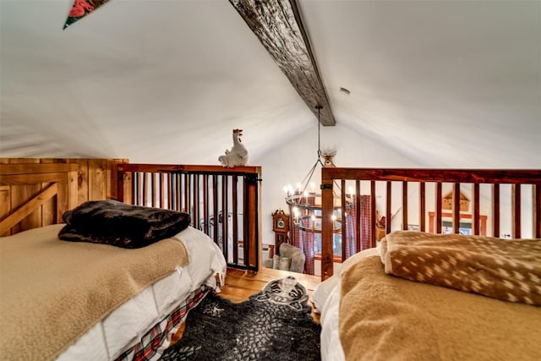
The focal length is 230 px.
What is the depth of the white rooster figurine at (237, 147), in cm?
223.8
